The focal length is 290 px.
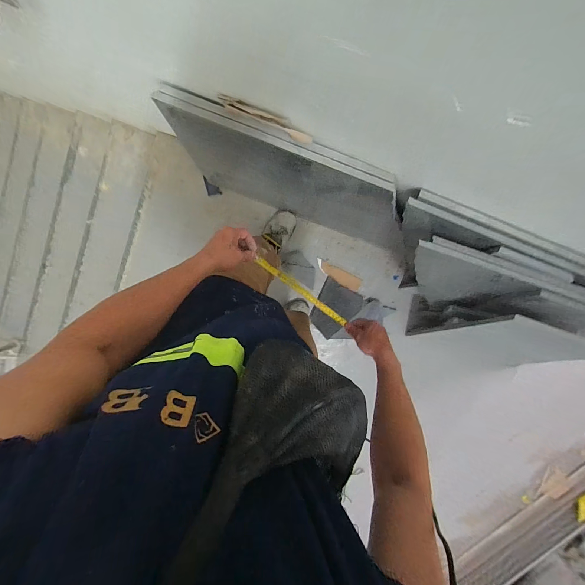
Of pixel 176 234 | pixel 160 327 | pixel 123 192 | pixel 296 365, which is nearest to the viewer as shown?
pixel 296 365

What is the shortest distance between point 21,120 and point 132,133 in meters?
1.06

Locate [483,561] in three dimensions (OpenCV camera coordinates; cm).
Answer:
(97.3, 137.3, 147.8)

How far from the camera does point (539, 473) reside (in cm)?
133.8

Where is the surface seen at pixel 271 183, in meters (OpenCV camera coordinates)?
(-0.088, -0.458, 1.221)

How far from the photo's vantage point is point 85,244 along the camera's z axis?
146.5 cm

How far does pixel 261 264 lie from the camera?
61.4 centimetres

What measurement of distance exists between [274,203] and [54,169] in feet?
4.82

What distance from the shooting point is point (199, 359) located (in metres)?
0.29

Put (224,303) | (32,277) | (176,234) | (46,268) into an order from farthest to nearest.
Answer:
(32,277) → (46,268) → (176,234) → (224,303)

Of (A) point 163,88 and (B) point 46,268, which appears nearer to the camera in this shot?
(A) point 163,88

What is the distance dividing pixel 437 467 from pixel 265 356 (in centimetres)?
176.3

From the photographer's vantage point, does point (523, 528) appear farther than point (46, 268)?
No

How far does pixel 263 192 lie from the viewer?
123.9 centimetres

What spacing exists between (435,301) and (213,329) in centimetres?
102.9

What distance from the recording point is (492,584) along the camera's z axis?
57.08 inches

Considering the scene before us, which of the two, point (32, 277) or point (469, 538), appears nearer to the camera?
point (469, 538)

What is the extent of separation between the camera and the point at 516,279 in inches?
31.60

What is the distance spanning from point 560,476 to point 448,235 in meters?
1.29

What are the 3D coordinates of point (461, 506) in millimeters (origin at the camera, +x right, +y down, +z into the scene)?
(885, 1116, 1513)

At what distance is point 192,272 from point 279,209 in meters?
0.86

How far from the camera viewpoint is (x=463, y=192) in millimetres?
682

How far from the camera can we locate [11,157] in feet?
6.12
